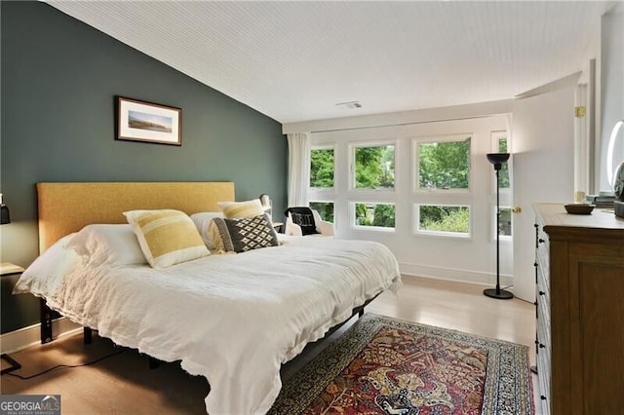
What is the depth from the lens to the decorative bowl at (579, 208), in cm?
150.4
